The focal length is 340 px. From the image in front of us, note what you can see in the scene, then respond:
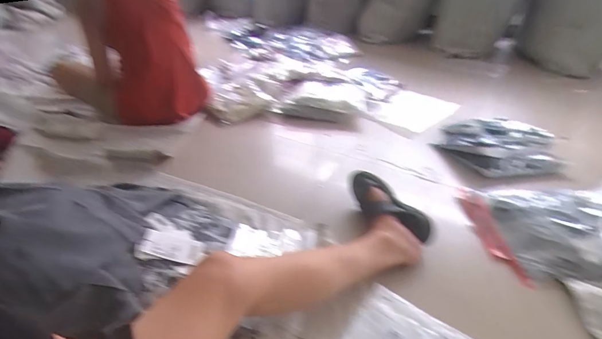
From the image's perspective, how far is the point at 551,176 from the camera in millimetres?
1197

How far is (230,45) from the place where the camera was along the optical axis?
7.601ft

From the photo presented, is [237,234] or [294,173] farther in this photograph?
[294,173]

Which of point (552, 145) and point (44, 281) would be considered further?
point (552, 145)

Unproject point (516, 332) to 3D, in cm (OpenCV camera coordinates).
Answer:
(51.3, 38.9, 80.1)

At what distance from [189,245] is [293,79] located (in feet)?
3.672

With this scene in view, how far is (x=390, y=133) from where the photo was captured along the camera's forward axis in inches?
56.77

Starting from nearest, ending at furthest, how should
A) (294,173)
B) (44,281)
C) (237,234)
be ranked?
(44,281)
(237,234)
(294,173)

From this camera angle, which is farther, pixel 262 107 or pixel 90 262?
pixel 262 107

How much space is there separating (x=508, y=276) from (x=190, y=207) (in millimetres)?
850

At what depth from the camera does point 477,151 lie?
128.0cm

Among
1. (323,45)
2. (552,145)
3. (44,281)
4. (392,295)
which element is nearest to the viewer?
(44,281)

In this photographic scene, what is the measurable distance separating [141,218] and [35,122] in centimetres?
80.1

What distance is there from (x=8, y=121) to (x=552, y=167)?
1.915 meters

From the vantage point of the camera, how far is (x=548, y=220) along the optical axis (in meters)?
0.936

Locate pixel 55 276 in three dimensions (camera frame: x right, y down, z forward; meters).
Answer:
(-0.437, 0.191, 0.599)

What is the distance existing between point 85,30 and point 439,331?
4.360 ft

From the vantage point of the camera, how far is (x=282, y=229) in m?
0.938

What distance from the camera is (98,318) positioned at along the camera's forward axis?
1.877ft

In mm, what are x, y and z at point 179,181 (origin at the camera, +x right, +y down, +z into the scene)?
(-381, 39, 1056)

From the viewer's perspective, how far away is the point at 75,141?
3.888 feet

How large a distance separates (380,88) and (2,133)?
168.2 cm

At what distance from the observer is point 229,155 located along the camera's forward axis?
153.8cm
